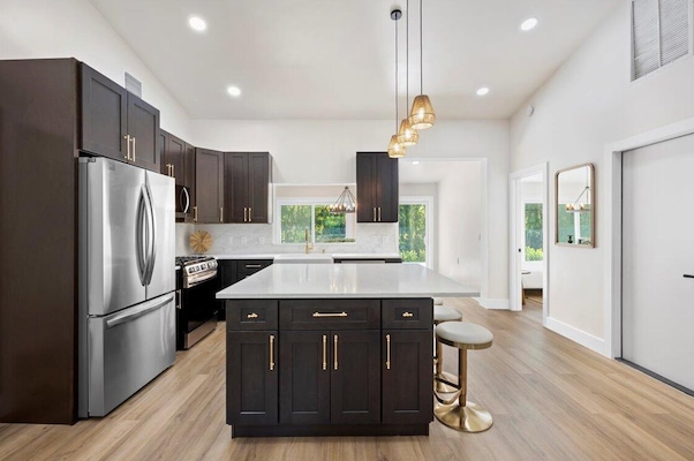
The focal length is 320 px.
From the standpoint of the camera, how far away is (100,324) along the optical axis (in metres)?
2.23

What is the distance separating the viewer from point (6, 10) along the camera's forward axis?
7.59 ft

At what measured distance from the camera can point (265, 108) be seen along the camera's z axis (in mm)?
4964

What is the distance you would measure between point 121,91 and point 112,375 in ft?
7.09

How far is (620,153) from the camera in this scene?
337 cm

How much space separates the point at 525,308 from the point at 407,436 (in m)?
4.30

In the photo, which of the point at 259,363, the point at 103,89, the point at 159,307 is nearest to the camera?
the point at 259,363

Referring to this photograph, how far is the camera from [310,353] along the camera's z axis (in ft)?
6.56

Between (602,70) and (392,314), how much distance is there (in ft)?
11.9

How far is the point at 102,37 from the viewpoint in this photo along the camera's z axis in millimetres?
3268

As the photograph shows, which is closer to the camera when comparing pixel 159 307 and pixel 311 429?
pixel 311 429

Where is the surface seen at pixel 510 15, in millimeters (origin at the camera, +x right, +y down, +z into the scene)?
(1688, -2226, 3366)

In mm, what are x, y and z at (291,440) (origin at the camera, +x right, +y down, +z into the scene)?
(-349, 1311, 2020)

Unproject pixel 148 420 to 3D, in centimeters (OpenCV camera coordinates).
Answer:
(-139, 132, 226)

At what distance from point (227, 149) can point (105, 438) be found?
4152 mm

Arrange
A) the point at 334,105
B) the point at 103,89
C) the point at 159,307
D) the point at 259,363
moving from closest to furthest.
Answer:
1. the point at 259,363
2. the point at 103,89
3. the point at 159,307
4. the point at 334,105

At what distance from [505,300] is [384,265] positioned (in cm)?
313

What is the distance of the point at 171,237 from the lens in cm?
305

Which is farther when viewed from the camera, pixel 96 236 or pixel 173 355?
pixel 173 355

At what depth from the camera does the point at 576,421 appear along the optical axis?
2229 mm

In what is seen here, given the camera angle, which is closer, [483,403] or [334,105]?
[483,403]

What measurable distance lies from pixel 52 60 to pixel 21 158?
27.4 inches

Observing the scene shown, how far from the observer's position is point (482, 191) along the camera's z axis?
5415mm
